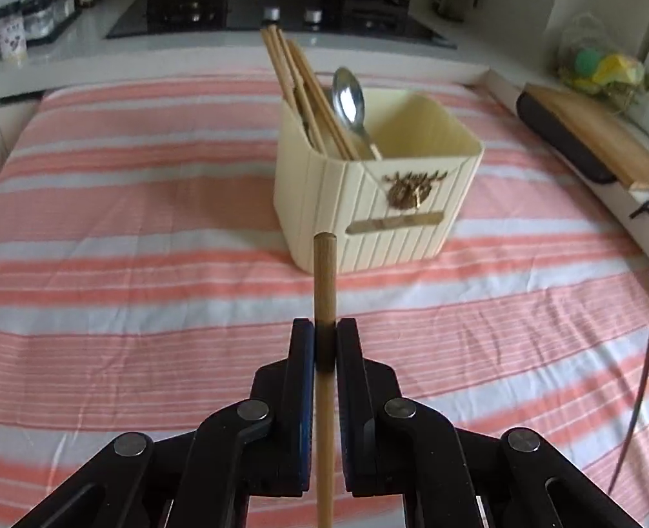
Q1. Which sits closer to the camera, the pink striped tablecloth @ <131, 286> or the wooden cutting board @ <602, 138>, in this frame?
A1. the pink striped tablecloth

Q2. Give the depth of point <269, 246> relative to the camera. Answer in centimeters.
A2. 38 centimetres

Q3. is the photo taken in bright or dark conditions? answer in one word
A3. bright

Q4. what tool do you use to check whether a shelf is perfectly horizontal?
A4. a spirit level

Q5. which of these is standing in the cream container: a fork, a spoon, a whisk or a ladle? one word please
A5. spoon

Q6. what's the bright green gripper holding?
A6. the gripper is actually black, and it's holding a thin wooden stick.

